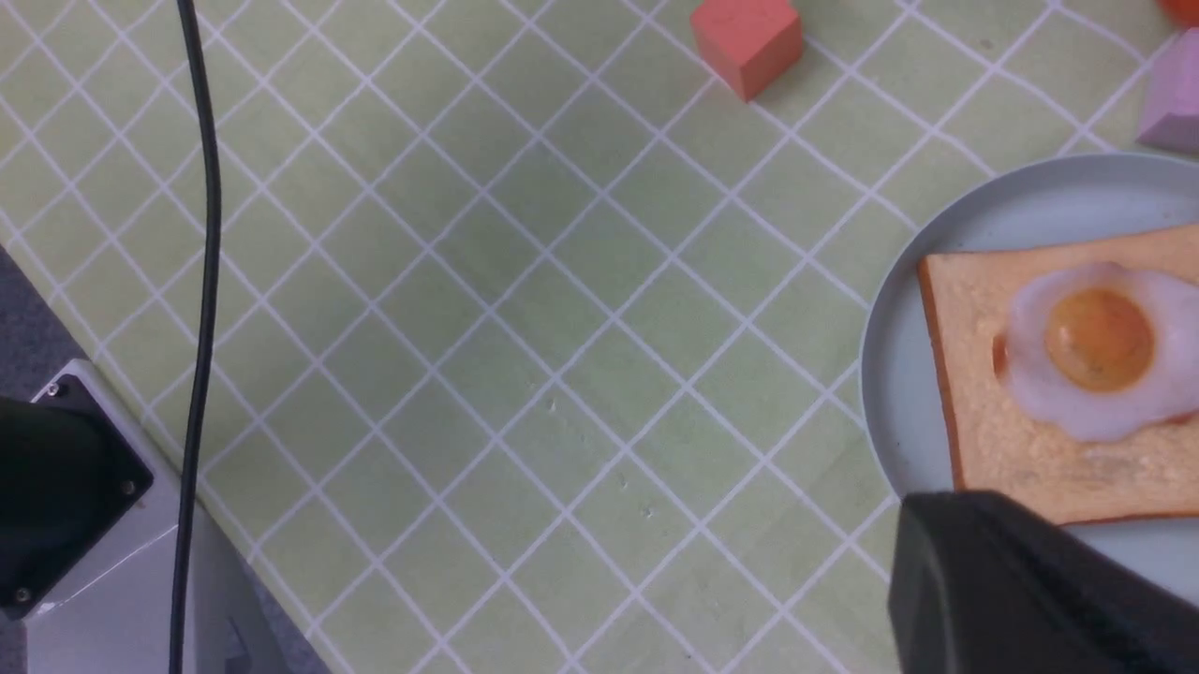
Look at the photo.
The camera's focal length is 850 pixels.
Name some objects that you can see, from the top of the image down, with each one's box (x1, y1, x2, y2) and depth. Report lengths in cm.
- gray plate: [861, 154, 1199, 606], 35.9 cm
- bread slice: [919, 223, 1199, 524], 31.8 cm
- fried egg: [993, 262, 1199, 442], 32.4 cm
- orange round object: [1044, 287, 1154, 392], 32.5 cm

